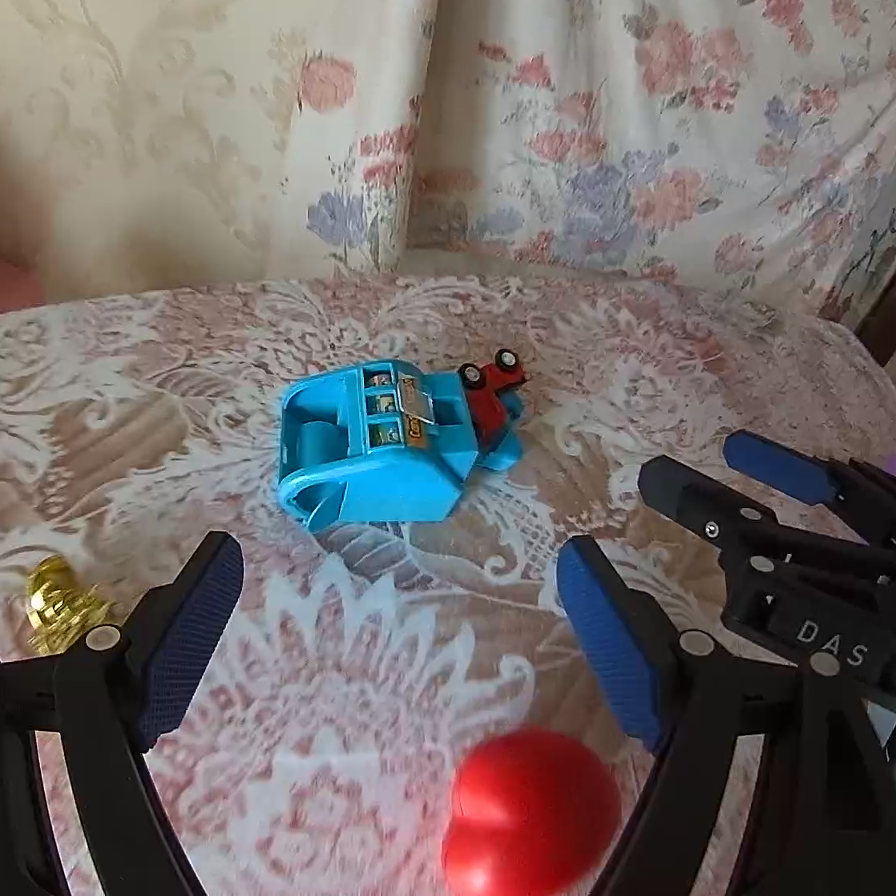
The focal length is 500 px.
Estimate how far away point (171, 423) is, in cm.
22.6
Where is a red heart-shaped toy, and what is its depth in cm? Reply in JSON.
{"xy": [532, 800], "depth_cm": 10.8}
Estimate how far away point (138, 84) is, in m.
0.41
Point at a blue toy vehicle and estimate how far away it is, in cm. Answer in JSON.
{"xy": [381, 441], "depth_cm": 18.2}
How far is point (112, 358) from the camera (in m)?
0.24
